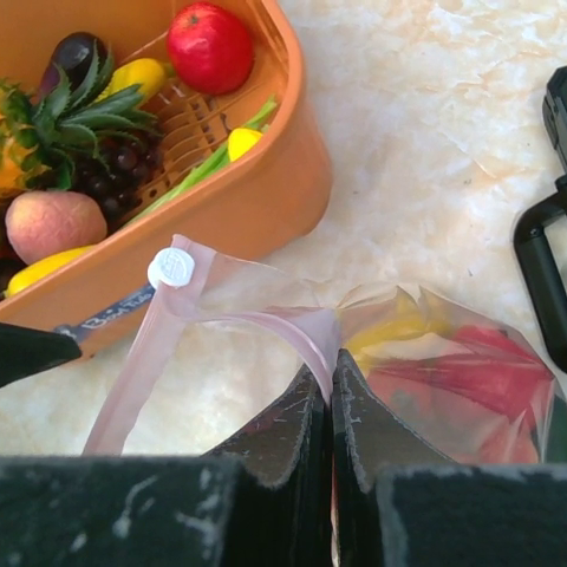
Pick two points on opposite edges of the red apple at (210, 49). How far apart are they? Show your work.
Real span ~ 7.8 cm
Endpoints: (168, 33), (252, 66)
Span in the image = sqrt((252 - 168)**2 + (66 - 33)**2) = 90 px
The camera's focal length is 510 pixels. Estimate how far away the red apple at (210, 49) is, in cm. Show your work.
Depth = focal length * real span / span in the image = 510 * 7.8 / 90 = 44.2 cm
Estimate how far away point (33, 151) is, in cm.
39.2
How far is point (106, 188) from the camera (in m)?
0.464
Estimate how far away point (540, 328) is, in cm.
40.3
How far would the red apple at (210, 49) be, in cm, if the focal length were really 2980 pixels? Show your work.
Depth = focal length * real span / span in the image = 2980 * 7.8 / 90 = 258.3 cm
